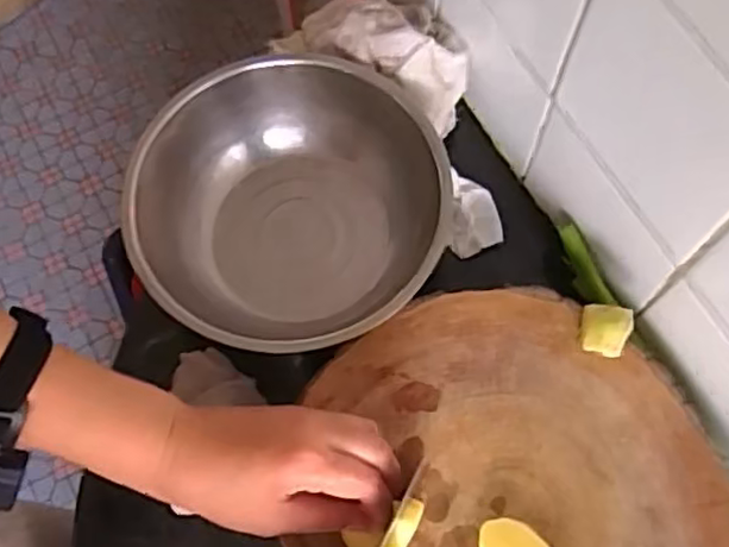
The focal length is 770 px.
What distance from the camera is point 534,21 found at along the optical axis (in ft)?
2.122

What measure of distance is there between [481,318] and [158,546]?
0.951ft

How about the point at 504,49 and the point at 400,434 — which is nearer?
the point at 400,434

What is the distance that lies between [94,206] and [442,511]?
1.204 meters

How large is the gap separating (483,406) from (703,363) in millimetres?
163

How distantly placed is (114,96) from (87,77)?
76mm

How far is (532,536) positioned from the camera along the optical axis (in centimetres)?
49.0

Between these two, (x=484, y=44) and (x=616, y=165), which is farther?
(x=484, y=44)

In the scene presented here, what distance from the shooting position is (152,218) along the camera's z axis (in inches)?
23.72

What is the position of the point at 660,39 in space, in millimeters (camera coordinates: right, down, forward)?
(167, -132, 429)

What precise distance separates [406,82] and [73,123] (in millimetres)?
1182

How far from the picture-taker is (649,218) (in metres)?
0.511

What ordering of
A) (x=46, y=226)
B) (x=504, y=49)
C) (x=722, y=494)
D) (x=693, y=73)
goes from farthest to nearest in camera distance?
(x=46, y=226)
(x=504, y=49)
(x=722, y=494)
(x=693, y=73)

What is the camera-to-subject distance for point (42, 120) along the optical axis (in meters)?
1.617

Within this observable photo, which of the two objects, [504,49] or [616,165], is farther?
[504,49]

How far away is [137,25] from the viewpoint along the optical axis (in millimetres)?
1702

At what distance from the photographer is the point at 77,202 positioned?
5.019ft

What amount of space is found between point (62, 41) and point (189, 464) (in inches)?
58.28

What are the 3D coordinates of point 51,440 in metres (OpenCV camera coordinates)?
(-0.170, 0.091, 0.422)

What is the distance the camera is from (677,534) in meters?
0.502

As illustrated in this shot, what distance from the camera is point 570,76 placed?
0.522m

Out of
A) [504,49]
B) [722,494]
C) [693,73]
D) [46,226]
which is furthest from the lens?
[46,226]

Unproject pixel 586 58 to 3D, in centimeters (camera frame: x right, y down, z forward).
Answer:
(14.6, -14.0, 49.9)
